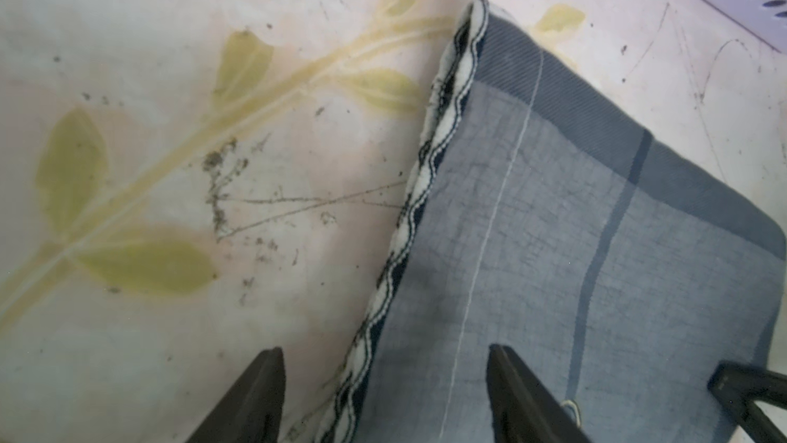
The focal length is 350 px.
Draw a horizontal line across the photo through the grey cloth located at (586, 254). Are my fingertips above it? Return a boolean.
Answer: False
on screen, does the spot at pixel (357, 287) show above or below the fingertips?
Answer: Above
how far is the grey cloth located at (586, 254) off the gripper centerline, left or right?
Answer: 8.1 centimetres to the right
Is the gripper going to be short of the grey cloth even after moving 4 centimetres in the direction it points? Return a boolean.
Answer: True
